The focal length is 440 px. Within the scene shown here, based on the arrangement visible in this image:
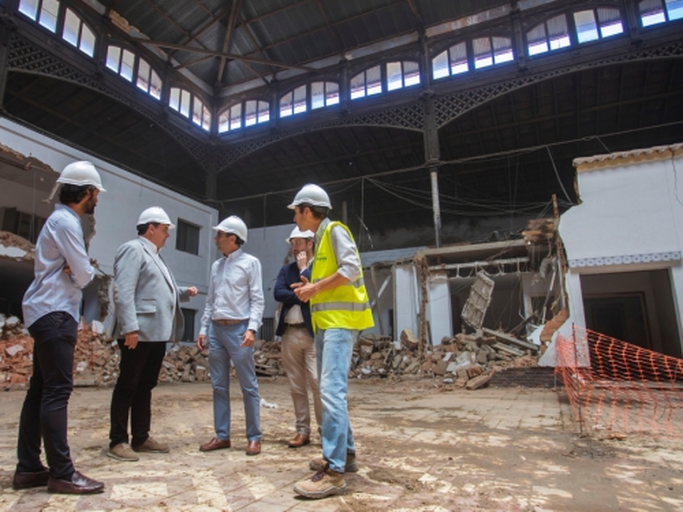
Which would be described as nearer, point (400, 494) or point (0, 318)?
point (400, 494)

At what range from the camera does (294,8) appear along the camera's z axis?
643 inches

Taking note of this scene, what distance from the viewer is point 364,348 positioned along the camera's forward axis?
14248 millimetres

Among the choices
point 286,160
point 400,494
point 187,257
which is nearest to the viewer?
point 400,494

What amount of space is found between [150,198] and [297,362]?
13.9m

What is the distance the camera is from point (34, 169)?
12.7 metres

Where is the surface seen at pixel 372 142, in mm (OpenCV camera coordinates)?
(1271, -4813, 18696)

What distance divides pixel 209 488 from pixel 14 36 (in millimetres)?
15478

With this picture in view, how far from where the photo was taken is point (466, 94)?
15.7 metres

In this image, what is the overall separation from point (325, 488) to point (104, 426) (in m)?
3.15

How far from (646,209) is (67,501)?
1130cm

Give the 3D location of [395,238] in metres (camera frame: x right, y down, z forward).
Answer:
(2.96, -0.99, 24.58)

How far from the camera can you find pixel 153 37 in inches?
653

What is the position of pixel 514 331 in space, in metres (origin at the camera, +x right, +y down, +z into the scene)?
(5.16, 2.25, 13.44)

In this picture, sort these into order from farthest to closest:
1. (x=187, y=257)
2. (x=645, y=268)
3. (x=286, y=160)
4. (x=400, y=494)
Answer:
(x=286, y=160) → (x=187, y=257) → (x=645, y=268) → (x=400, y=494)

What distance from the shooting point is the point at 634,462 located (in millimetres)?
3086

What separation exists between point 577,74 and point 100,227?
53.2 feet

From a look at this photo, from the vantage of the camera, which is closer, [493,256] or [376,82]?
[493,256]

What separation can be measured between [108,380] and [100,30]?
12210mm

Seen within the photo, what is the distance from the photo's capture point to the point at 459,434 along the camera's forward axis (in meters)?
4.06

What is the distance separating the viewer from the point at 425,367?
41.4ft

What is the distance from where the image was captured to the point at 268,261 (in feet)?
62.2

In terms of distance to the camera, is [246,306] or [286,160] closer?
[246,306]
